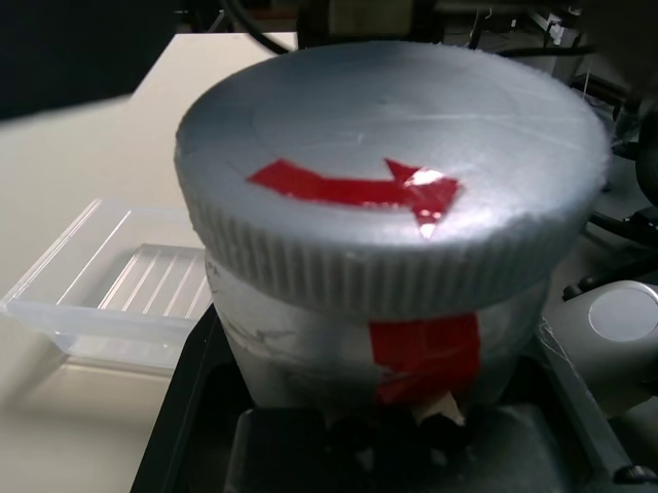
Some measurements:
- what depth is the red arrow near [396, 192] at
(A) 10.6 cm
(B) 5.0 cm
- B
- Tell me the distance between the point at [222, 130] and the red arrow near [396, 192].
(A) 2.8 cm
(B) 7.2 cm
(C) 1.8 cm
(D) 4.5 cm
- A
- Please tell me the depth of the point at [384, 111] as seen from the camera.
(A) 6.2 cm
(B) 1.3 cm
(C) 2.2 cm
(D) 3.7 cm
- A
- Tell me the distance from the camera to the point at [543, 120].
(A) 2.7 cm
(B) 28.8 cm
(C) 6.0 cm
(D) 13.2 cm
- C
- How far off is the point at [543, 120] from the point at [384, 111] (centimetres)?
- 2.4 cm
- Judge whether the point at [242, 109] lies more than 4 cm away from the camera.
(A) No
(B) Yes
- B
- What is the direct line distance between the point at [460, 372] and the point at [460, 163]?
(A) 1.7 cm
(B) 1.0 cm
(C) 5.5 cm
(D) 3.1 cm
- D
